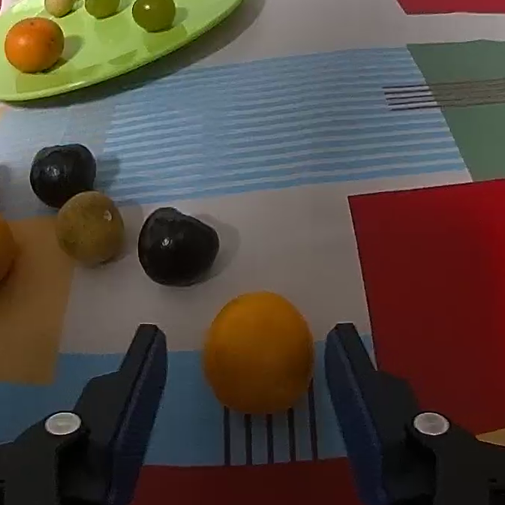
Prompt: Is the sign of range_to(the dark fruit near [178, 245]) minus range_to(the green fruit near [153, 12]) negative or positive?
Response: negative

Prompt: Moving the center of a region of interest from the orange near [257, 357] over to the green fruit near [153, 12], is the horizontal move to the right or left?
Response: left

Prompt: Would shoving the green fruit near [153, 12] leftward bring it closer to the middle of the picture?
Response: no

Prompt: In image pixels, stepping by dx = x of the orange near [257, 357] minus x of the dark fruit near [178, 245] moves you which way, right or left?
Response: right

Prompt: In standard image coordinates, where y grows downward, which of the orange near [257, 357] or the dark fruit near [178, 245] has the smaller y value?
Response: the dark fruit

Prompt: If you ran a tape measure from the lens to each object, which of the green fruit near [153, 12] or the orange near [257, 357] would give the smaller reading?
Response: the orange

